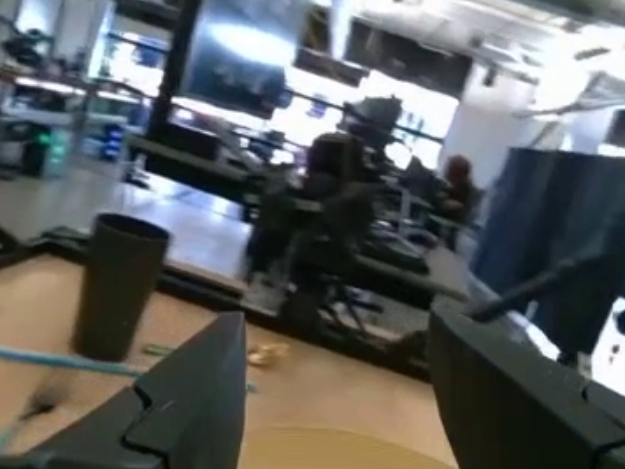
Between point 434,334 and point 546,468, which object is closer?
point 546,468

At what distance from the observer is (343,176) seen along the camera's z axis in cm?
63.8

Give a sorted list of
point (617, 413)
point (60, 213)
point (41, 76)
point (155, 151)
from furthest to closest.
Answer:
point (41, 76) > point (60, 213) > point (155, 151) > point (617, 413)

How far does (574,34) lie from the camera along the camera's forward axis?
499.7 cm

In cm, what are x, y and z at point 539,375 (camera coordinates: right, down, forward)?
(3.0, 1.9, 7.7)

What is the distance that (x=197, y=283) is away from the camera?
32.02 inches

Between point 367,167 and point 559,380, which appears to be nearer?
point 559,380

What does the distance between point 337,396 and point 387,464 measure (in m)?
0.125

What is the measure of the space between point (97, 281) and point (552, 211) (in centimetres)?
401.7

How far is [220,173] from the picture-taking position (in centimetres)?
118.8

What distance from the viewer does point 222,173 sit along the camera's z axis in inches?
46.84

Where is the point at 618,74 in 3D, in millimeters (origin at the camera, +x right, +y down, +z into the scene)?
(2563, -1342, 4882)

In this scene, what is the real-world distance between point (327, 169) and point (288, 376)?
9.39 inches

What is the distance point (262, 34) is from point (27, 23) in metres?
4.334

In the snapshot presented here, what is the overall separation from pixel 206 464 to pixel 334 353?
27.74 inches

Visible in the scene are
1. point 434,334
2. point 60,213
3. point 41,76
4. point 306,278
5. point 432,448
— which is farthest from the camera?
point 41,76

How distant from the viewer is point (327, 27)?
5002mm

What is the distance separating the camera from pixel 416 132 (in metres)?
5.212

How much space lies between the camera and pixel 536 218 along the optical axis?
4.190m

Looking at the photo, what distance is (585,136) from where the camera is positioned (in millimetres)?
4945

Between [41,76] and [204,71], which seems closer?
[204,71]

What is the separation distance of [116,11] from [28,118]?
1.295 m

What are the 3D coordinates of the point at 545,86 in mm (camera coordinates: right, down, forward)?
(2054, -1309, 5138)
